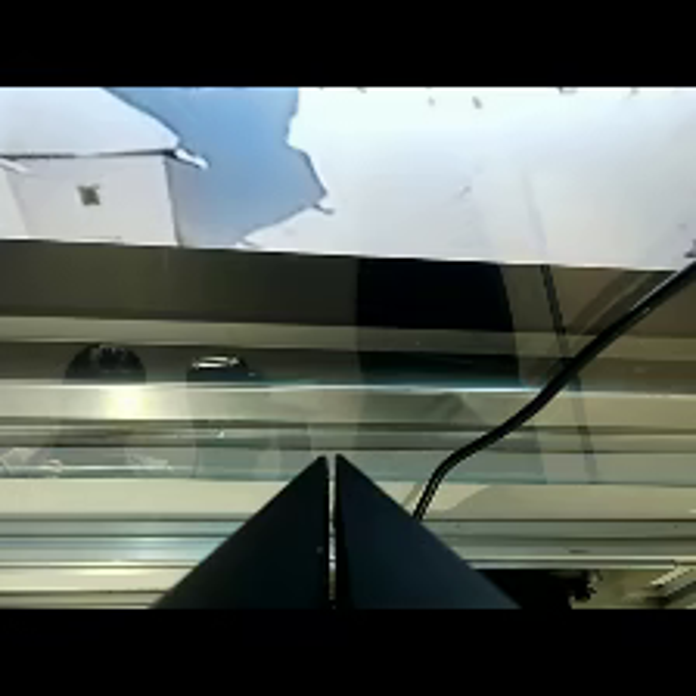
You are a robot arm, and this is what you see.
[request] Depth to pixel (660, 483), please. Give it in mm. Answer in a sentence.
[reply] Pixel (660, 483) lies at roughly 464 mm from the camera.
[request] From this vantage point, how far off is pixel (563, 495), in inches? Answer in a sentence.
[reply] Pixel (563, 495) appears at a camera distance of 19.2 in.
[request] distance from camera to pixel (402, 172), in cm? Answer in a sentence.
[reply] Measured from the camera, pixel (402, 172) is 22.2 cm away.
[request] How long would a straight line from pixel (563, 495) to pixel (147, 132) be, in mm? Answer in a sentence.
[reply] Pixel (147, 132) lies at a distance from pixel (563, 495) of about 390 mm.
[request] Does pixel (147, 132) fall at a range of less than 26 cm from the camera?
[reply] Yes
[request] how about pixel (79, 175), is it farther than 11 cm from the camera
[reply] Yes
